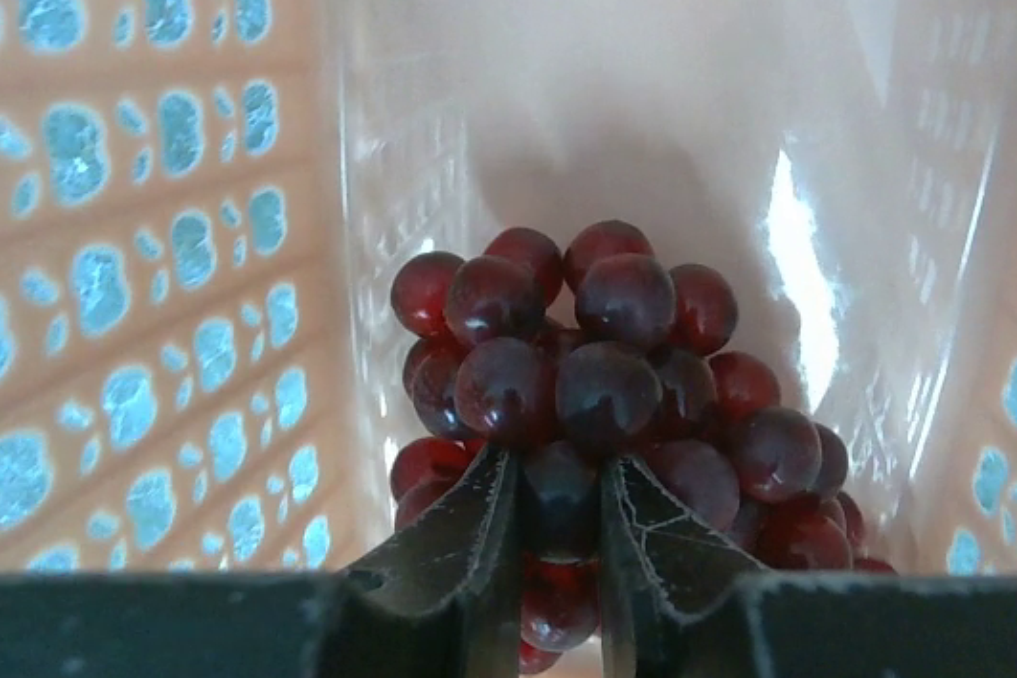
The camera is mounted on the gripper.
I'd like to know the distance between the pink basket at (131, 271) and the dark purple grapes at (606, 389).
approx 8 centimeters
